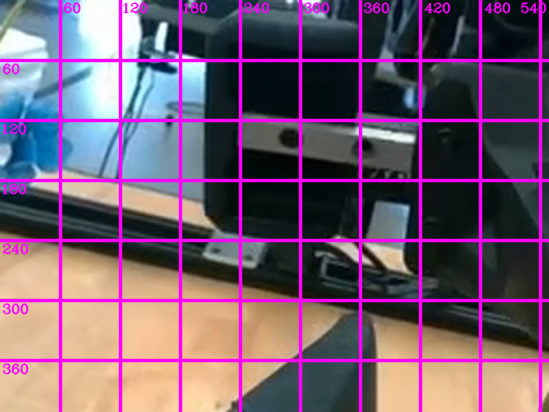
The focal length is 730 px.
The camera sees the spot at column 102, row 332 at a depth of 62.4 cm.
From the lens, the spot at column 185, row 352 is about 61.5 cm away.
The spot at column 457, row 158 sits 17.3 cm from the camera.
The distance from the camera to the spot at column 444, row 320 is 73.2 cm.
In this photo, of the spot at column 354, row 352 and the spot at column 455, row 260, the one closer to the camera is the spot at column 354, row 352.
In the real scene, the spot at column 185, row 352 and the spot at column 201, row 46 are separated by 82.4 cm, point to point.
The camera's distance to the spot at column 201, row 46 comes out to 133.4 cm.
